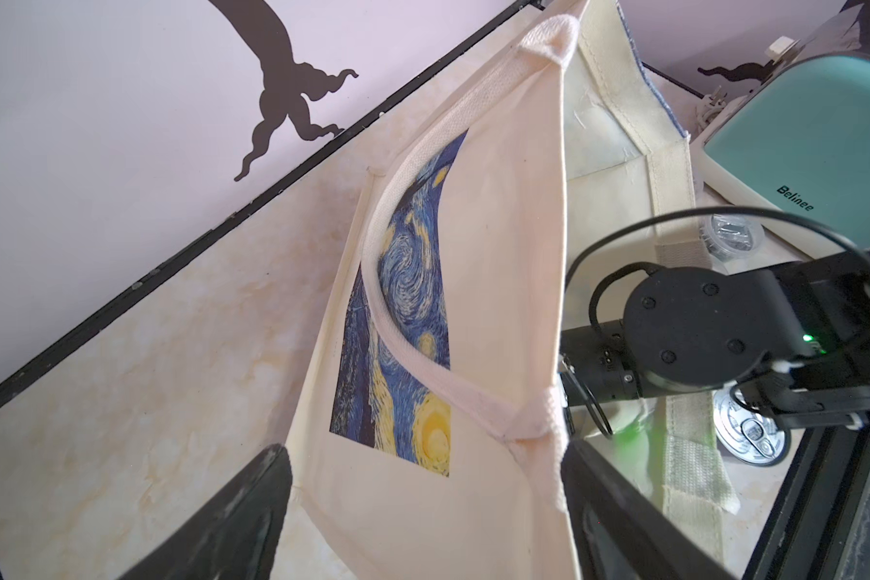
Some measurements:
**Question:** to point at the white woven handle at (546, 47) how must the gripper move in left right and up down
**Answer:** 6.3 centimetres to the right, 11.2 centimetres up.

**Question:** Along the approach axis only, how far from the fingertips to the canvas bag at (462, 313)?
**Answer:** Around 9.0 centimetres.

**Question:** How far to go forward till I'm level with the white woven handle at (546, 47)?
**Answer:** Around 13.2 centimetres.

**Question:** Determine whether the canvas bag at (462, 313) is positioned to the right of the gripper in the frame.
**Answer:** Yep.

